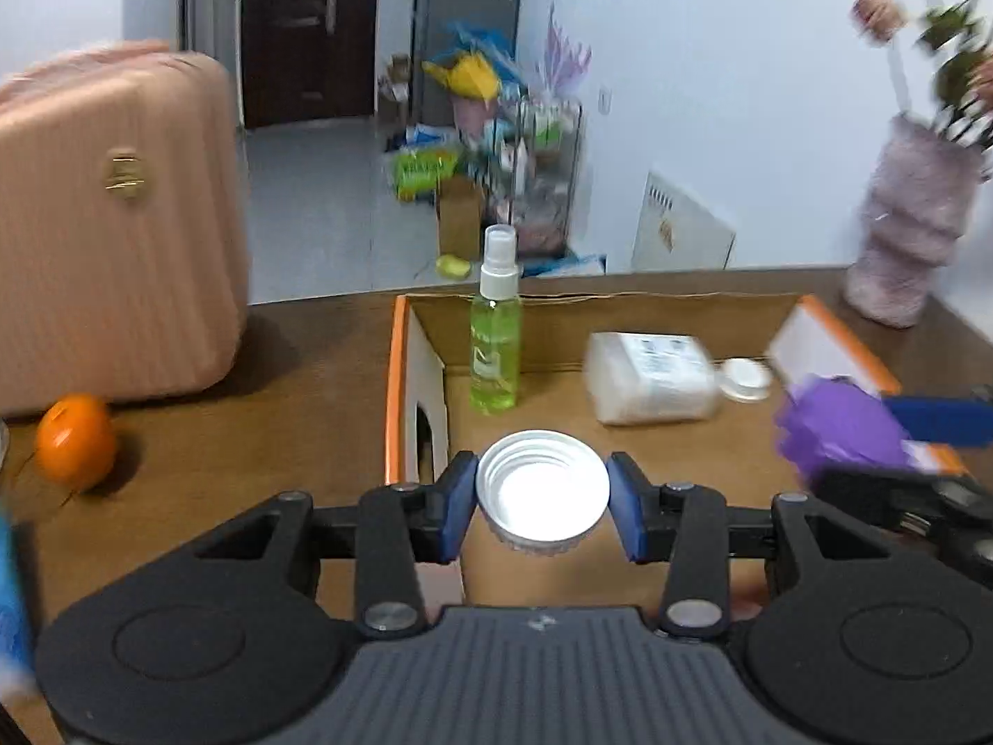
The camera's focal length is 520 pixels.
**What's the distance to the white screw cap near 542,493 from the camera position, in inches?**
5.1 inches.

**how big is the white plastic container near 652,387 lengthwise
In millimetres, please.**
92 millimetres.

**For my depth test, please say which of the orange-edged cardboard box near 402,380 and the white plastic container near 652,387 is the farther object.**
The white plastic container.

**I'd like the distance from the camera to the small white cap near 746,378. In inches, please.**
15.1 inches.

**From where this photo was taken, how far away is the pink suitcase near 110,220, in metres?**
0.222 metres.

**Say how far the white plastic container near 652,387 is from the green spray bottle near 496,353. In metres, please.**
0.103 metres.

